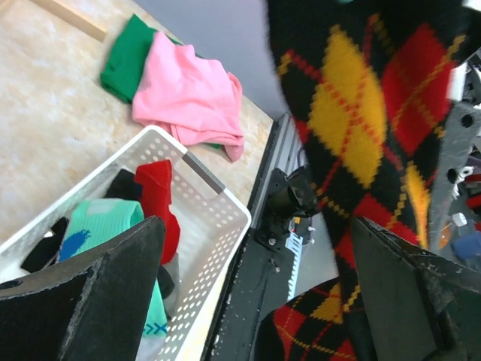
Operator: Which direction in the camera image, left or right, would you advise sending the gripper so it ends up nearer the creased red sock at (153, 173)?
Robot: left
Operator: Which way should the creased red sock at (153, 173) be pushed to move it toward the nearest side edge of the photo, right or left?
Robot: left
